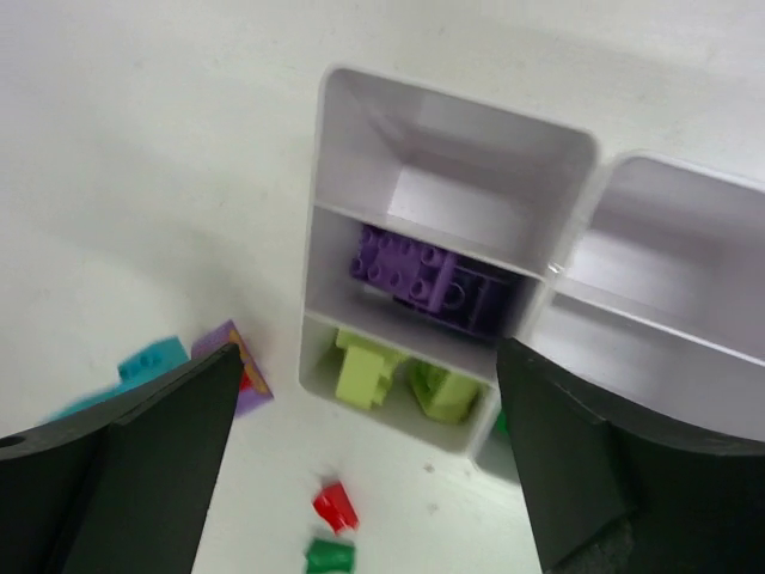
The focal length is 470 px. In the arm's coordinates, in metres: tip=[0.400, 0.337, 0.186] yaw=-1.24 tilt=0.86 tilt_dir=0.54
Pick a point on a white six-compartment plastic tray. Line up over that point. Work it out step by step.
White six-compartment plastic tray: pixel (638, 250)
Going straight down, the gripper lands at: (419, 321)
Offset right in the picture ≈ 0.114 m
Offset up in the picture ≈ 0.035 m
Picture right, in the arm's axes = (cos(yaw), sin(yaw)) = (cos(-1.24), sin(-1.24)) = (0.325, -0.946)
Picture up, in the arm's axes = (-sin(yaw), cos(yaw)) = (0.946, 0.325)
Move = offset right * picture right + offset up * picture up = 0.114 * (0.325, -0.946) + 0.035 * (0.946, 0.325) = (0.070, -0.096) m
Target = tip + move = (0.400, 0.337) + (0.070, -0.096) = (0.470, 0.241) m
Length of the move = sqrt(0.070^2 + (-0.096)^2) = 0.119 m
Lined up already (within 0.02 m)? 0.119 >= 0.02, so no
